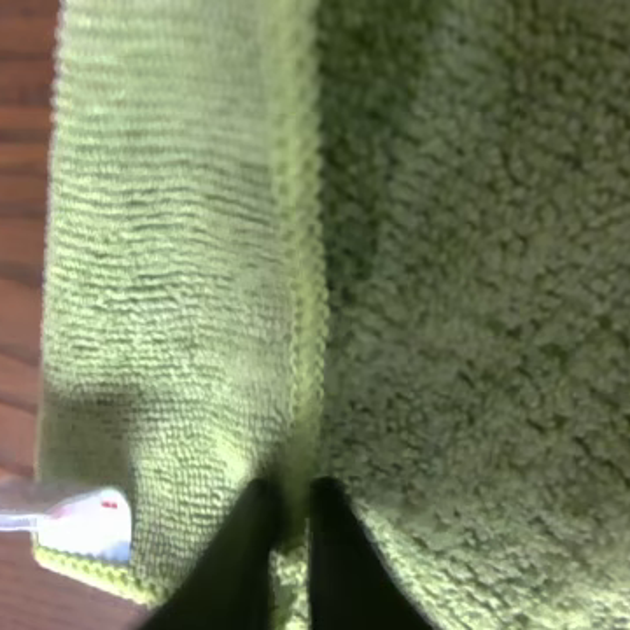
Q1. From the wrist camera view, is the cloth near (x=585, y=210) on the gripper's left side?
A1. No

